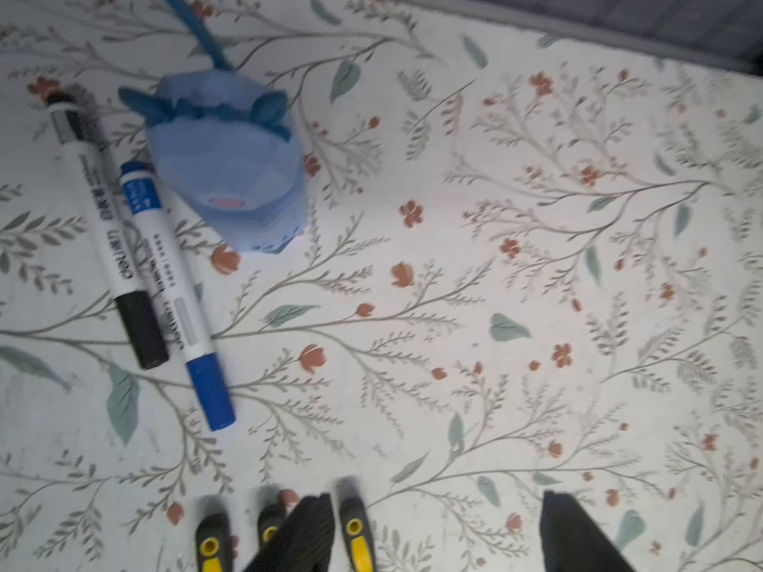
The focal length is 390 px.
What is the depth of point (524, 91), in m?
0.292
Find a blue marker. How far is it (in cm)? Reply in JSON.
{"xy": [176, 296], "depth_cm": 20.3}
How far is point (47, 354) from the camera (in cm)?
19.8
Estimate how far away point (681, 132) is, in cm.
32.7
